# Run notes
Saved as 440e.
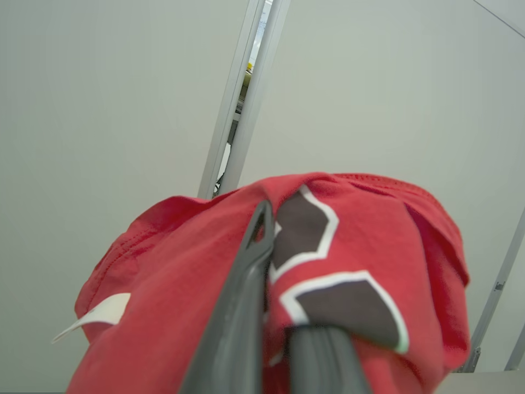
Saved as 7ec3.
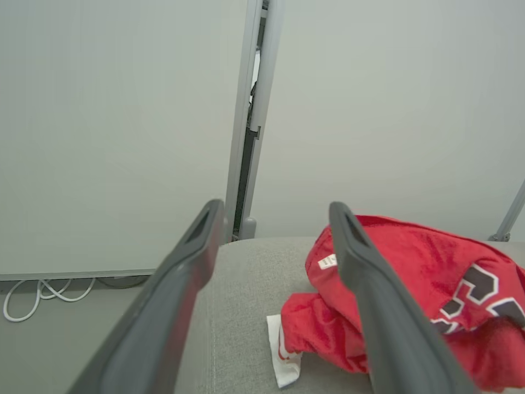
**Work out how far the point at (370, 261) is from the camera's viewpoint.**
7.4cm.

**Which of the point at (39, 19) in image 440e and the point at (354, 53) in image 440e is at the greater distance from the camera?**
The point at (354, 53) in image 440e.

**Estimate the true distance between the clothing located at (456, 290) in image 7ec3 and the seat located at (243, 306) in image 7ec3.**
22.9cm.

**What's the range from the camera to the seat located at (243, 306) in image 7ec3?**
33.1cm.

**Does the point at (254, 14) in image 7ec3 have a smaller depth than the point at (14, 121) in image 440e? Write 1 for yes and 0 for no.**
0

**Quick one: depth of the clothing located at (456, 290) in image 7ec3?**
19.3cm.

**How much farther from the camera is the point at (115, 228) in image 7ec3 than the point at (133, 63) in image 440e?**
20.1cm.

